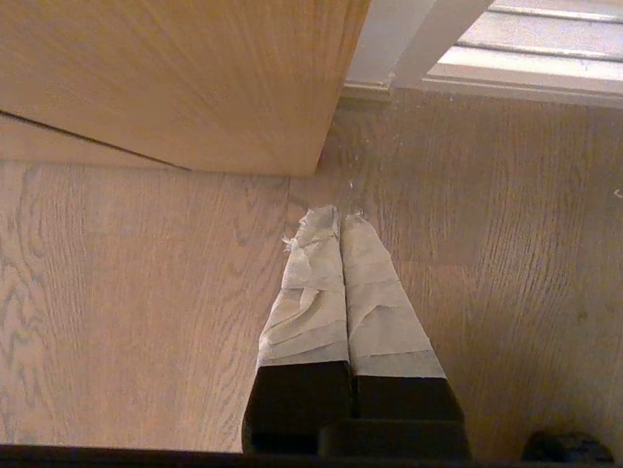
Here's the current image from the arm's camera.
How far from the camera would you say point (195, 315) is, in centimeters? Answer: about 55.1 centimetres
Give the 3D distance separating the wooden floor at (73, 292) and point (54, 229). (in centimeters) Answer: about 8.7 centimetres
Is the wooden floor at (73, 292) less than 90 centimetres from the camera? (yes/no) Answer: yes
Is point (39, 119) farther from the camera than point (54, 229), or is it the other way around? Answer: point (54, 229)
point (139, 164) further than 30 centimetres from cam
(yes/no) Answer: yes
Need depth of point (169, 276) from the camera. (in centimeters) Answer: about 54.7 centimetres
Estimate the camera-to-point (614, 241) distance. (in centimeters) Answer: about 56.0 centimetres
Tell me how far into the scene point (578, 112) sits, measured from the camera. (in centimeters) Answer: about 54.7 centimetres
